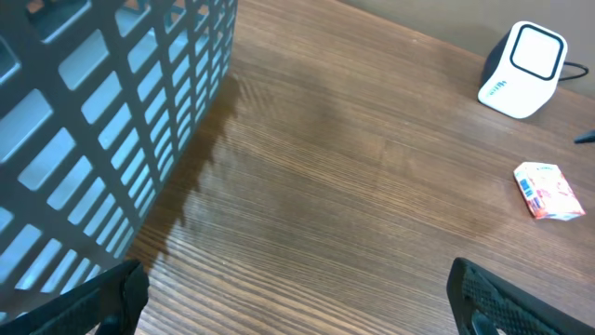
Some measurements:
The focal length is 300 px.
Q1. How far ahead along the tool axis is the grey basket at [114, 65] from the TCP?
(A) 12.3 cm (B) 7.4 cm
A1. B

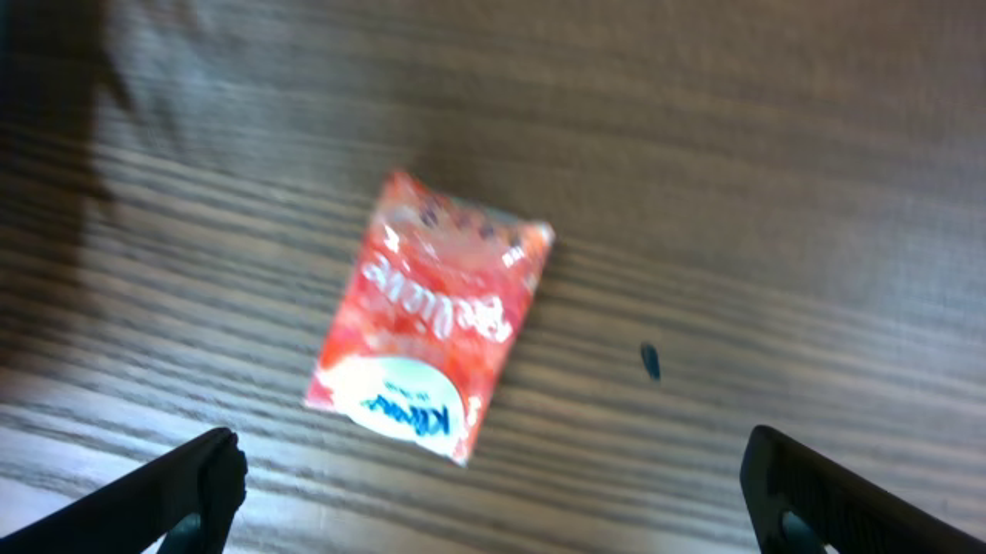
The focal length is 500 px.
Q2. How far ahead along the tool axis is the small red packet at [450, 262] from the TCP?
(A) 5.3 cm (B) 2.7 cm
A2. A

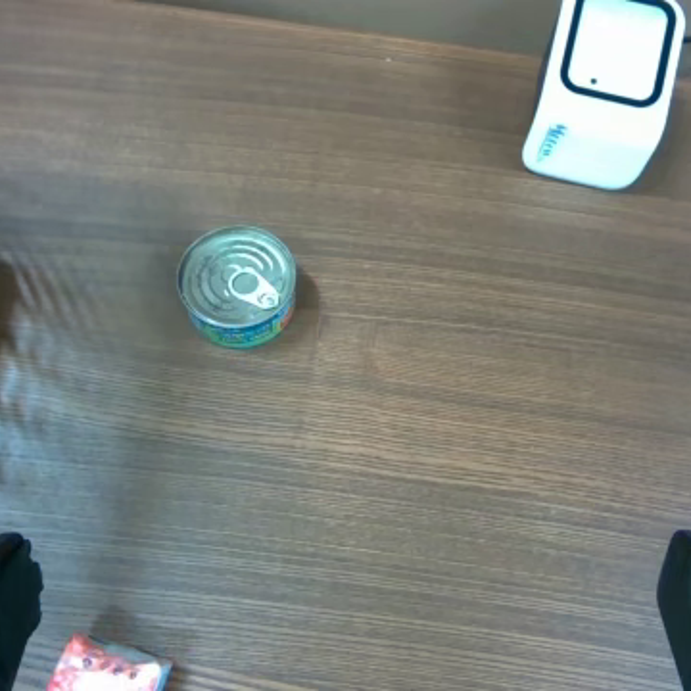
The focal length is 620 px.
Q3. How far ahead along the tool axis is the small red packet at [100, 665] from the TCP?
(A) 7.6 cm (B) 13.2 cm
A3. B

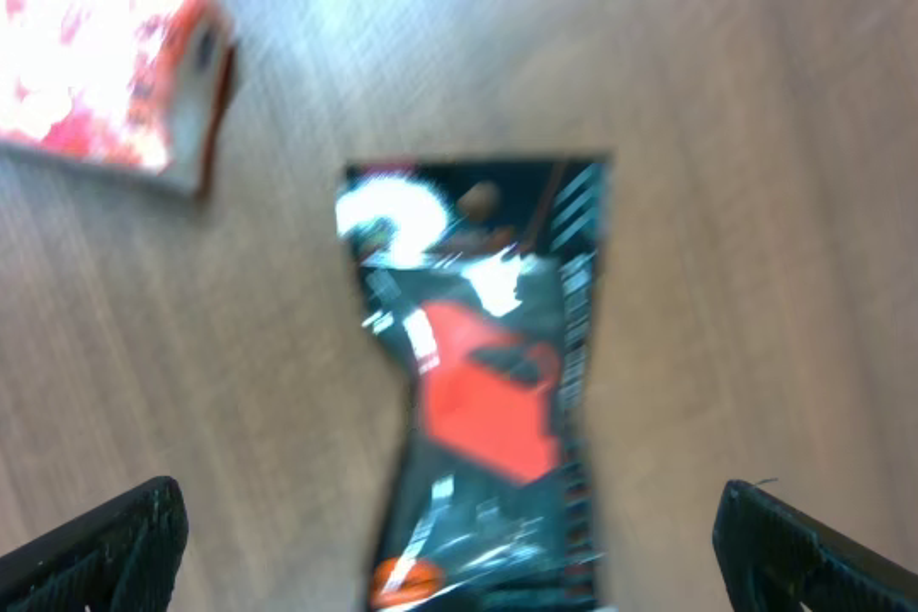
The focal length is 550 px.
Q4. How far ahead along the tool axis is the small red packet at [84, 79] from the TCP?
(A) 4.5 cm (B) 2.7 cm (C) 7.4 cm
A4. C

